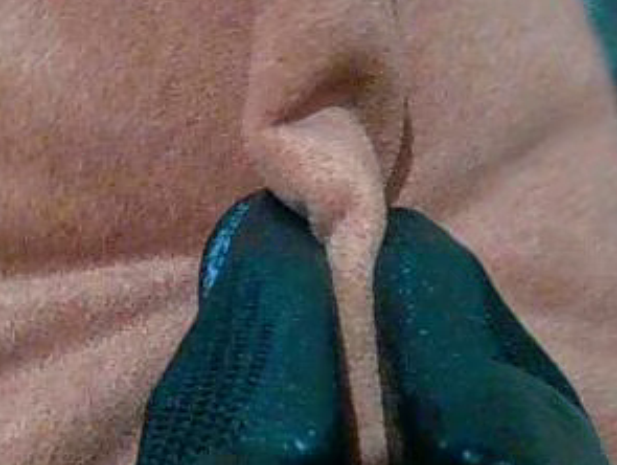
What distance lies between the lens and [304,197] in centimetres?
8.6

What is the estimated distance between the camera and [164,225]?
10.1 centimetres

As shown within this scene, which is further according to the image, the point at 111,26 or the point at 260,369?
the point at 111,26

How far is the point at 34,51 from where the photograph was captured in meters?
0.097

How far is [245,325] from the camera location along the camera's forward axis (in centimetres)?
7.0

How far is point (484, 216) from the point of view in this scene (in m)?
0.115

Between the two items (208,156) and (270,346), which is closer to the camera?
(270,346)

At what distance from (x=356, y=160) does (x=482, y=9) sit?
5.0 centimetres

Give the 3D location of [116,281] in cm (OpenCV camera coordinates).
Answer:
(-2.2, 0.6, 9.5)

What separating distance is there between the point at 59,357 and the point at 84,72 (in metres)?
0.033

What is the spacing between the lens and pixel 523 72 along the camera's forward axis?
126 mm

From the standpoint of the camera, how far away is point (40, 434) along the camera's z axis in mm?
82

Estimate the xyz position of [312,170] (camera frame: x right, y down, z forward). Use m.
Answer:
(0.000, -0.006, 0.086)

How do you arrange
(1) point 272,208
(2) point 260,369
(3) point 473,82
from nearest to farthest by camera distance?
1. (2) point 260,369
2. (1) point 272,208
3. (3) point 473,82

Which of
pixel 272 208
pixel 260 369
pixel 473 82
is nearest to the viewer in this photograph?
pixel 260 369

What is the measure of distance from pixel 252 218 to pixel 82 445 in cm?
2.8

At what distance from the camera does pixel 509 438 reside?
0.203 ft

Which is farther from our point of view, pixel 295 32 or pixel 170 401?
pixel 295 32

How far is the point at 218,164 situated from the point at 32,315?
1.10 inches

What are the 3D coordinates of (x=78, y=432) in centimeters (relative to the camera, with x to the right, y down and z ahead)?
(-2.3, 2.0, 8.3)

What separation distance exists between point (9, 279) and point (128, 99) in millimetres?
25

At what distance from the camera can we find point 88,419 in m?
0.085

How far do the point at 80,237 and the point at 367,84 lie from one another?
0.037 m
